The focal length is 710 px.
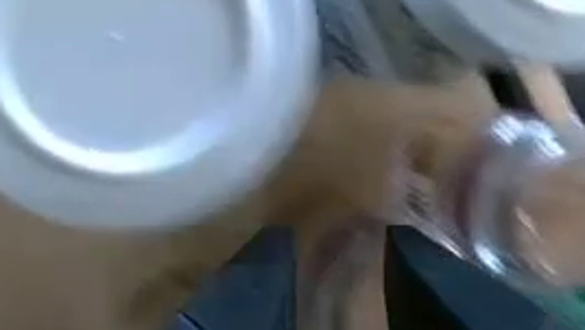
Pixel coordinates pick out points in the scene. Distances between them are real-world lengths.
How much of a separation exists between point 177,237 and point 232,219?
0.051 feet

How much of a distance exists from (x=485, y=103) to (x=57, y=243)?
0.414ft

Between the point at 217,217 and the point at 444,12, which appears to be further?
the point at 217,217

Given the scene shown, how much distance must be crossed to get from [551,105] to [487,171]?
0.275ft

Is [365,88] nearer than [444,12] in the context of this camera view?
No

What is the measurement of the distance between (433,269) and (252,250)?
0.078 ft

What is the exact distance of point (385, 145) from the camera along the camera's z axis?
0.20m

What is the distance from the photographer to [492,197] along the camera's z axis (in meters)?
0.15

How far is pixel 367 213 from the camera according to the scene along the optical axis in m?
0.20

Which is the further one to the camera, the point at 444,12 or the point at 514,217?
the point at 514,217

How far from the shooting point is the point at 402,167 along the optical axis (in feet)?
0.64

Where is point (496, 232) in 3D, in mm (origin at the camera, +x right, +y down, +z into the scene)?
(43, 14, 152)

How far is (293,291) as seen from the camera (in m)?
0.09

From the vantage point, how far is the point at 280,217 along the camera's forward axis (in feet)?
0.65

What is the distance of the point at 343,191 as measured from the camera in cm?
20.1

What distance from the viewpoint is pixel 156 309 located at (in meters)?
0.19

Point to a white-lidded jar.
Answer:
[112, 31]

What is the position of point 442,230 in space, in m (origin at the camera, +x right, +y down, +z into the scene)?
(0.034, 0.015, 0.165)
